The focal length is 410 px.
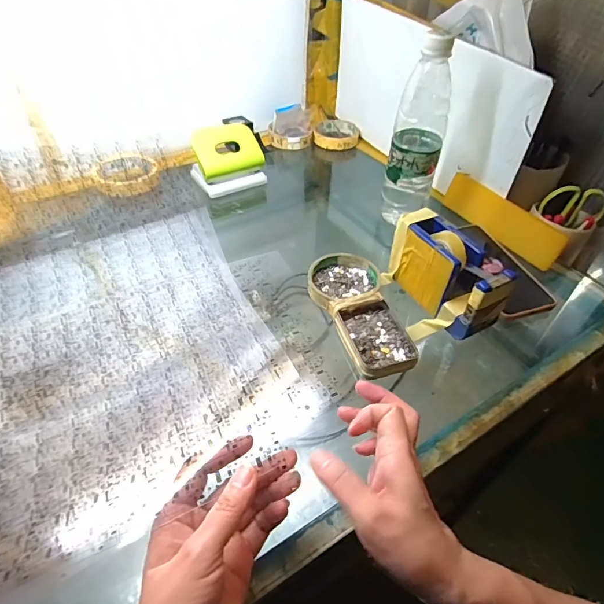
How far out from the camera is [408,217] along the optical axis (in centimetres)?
45.7

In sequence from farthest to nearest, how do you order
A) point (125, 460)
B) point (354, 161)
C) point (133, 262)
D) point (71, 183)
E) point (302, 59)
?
point (354, 161) > point (302, 59) > point (71, 183) > point (133, 262) > point (125, 460)

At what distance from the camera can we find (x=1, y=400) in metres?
0.38

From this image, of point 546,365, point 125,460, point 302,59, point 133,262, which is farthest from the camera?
point 302,59

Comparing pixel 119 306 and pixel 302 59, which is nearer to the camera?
pixel 119 306

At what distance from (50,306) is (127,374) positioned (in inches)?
5.88

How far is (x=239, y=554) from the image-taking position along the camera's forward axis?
0.884 feet

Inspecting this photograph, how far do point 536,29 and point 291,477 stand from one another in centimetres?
71.1

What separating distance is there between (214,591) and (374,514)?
0.10 metres

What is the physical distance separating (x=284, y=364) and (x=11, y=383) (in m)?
0.27

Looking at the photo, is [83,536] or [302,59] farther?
[302,59]

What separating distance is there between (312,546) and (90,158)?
578 mm

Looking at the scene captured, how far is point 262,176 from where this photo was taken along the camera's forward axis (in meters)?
0.67

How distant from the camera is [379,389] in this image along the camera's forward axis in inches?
12.87

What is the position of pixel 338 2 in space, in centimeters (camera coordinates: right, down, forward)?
(6.3, -51.3, 72.2)

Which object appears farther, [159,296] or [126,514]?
[159,296]

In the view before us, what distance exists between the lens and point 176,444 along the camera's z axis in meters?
0.29

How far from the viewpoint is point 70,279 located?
0.50 meters

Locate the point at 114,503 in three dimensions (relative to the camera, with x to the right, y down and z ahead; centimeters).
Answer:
(-12.5, 13.5, 27.1)

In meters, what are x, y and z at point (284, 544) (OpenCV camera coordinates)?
(-0.013, 0.183, 0.299)

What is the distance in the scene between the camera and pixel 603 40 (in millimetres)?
527

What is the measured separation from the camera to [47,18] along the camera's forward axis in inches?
27.85

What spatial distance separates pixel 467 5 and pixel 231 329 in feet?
1.88
